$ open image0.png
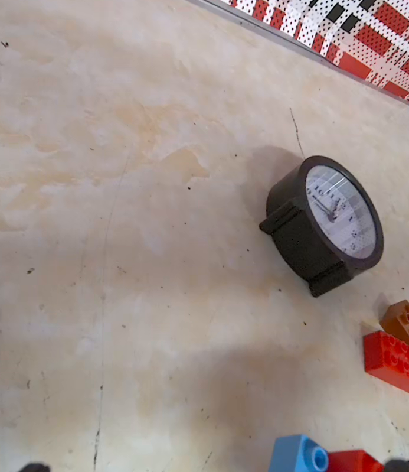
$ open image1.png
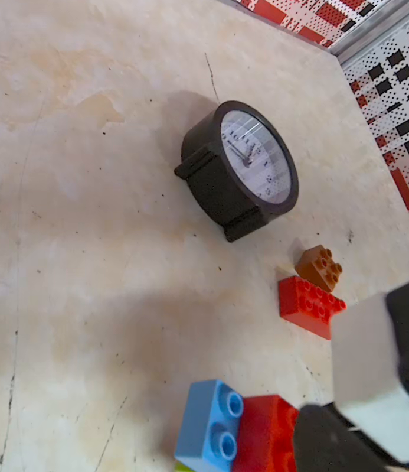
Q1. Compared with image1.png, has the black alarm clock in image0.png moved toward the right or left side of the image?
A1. right

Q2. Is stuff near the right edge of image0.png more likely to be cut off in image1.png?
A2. no

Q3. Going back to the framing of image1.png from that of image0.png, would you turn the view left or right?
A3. right

